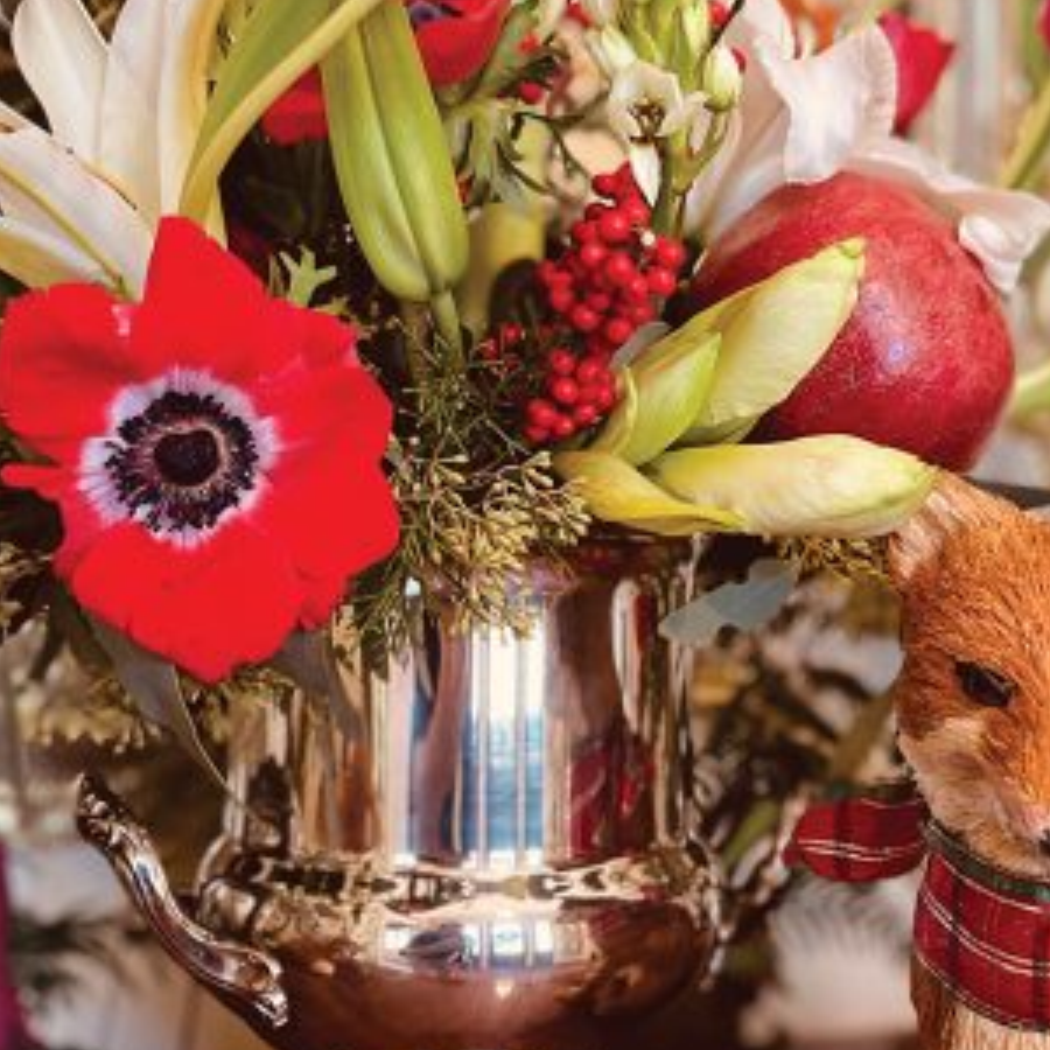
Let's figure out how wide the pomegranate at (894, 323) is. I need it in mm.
95 mm
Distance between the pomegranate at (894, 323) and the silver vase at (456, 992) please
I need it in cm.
23.1 cm
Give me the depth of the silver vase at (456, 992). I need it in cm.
95.8 cm
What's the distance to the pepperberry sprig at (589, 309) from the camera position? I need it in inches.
35.8 in
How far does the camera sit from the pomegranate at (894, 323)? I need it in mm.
956 mm
